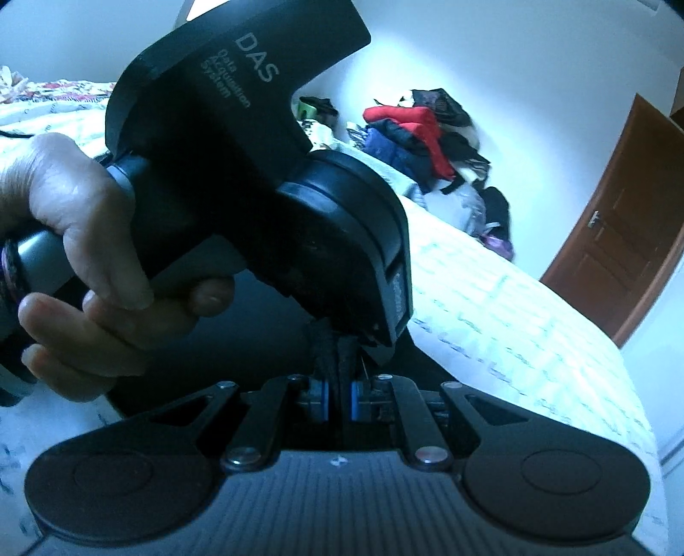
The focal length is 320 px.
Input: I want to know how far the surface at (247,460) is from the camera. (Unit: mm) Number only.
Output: 54
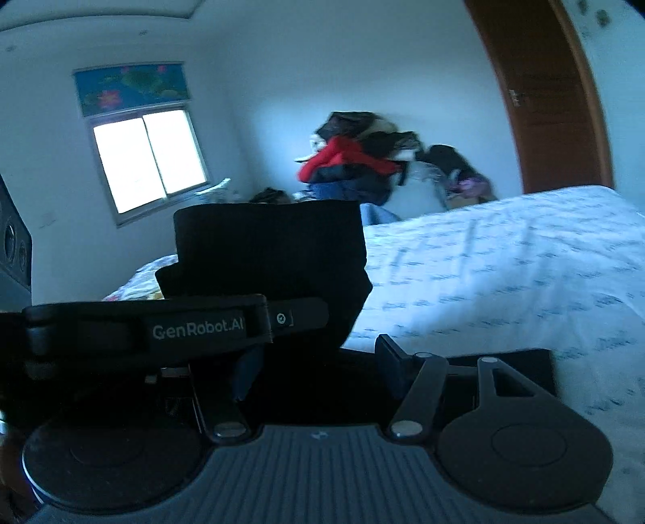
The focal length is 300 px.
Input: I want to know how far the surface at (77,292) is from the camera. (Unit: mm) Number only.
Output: 1981
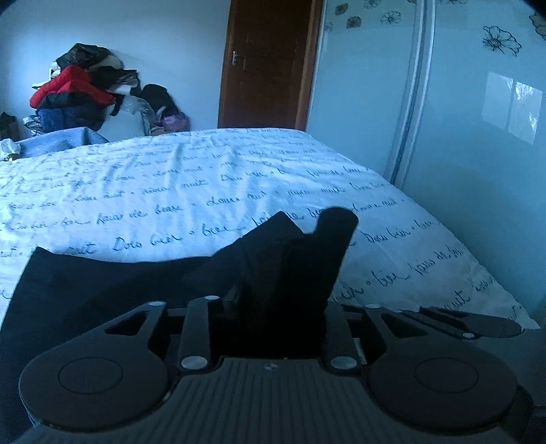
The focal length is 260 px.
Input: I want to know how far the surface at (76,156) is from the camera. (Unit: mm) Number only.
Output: 494
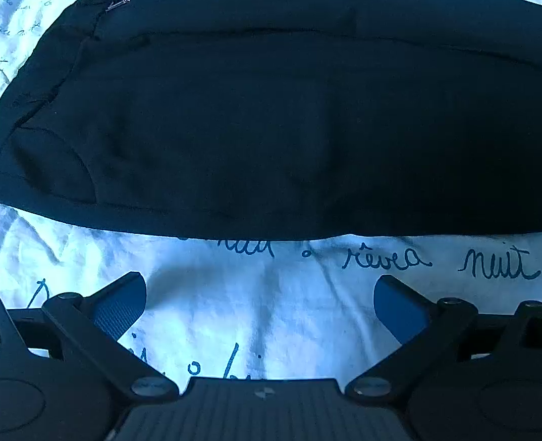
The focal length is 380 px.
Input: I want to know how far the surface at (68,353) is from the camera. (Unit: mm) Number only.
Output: 74
